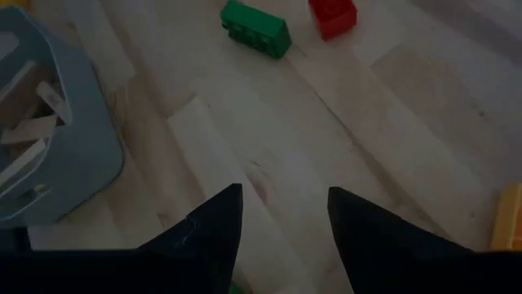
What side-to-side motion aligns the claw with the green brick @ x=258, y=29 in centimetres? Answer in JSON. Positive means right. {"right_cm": -1.5}
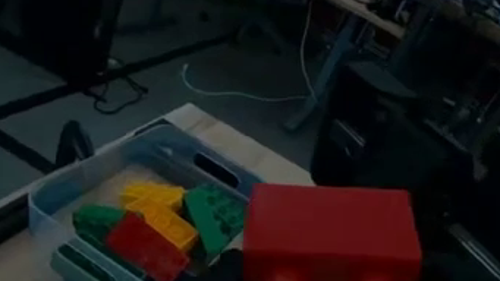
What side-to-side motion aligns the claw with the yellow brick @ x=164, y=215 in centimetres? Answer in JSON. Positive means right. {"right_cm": -12.9}
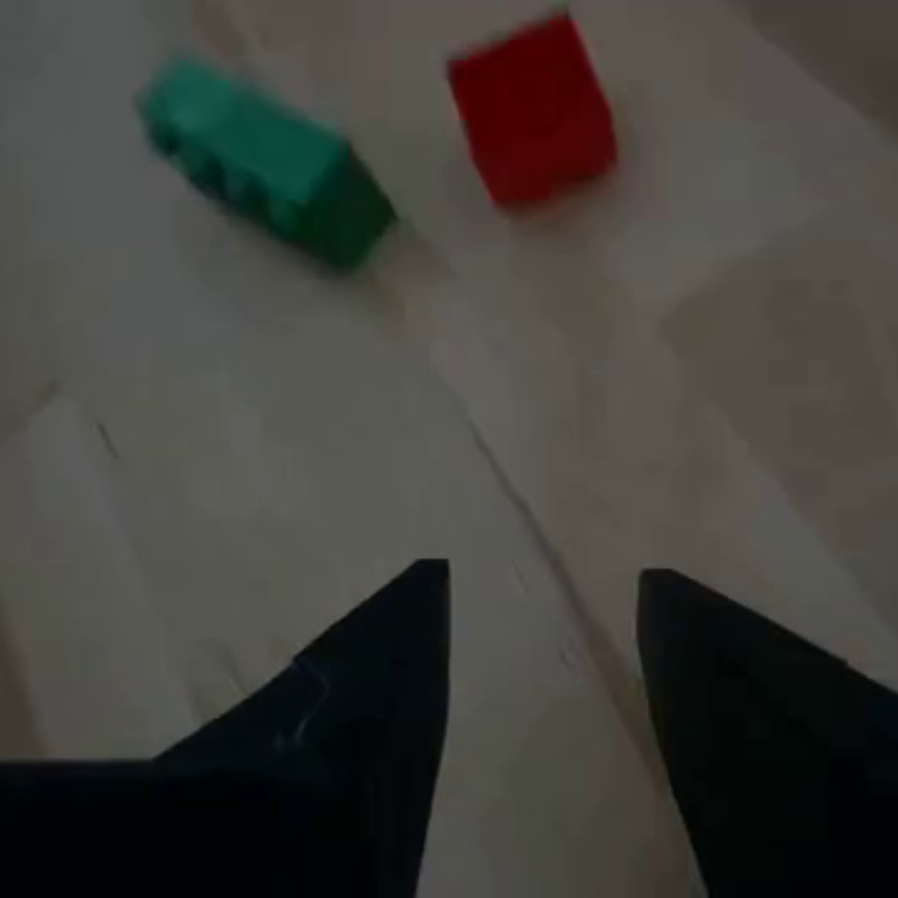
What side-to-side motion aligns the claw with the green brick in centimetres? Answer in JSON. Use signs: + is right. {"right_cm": -6.1}
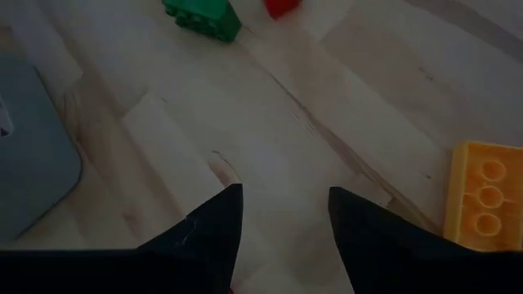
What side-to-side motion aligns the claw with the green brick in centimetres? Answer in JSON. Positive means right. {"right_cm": -5.6}
